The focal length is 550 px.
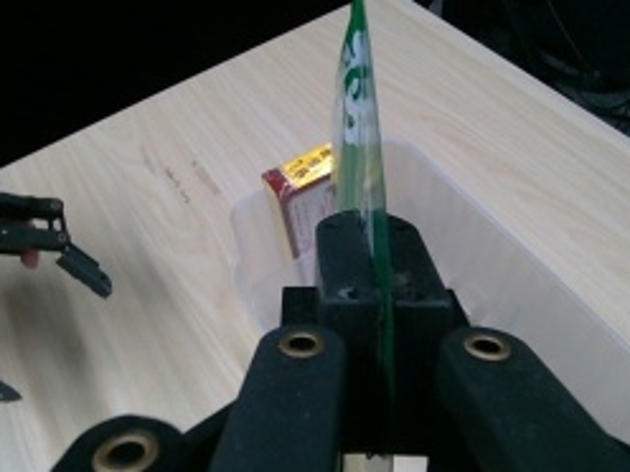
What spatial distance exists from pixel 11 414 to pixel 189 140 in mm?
274

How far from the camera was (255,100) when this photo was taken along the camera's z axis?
55.0cm

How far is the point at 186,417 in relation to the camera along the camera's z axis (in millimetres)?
368

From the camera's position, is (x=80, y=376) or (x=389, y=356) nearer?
(x=389, y=356)

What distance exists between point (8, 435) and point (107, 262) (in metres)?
0.142

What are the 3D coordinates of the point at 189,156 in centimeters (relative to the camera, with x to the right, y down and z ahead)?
(-11.8, -7.5, 51.3)

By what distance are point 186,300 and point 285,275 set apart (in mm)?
103

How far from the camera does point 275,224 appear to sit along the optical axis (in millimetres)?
360

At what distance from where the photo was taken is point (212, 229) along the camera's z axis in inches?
18.06

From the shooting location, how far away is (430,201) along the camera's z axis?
1.243ft

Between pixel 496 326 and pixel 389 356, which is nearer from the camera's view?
pixel 389 356

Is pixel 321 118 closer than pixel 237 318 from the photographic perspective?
No

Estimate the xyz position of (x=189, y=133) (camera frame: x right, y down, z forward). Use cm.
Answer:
(-12.2, -10.0, 53.2)

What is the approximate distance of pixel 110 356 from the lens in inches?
15.77

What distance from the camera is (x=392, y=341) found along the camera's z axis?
3.02 inches

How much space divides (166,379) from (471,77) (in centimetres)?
39.1

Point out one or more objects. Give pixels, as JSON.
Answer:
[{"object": "packet", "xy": [359, 100]}]

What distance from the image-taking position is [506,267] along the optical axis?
33.2cm
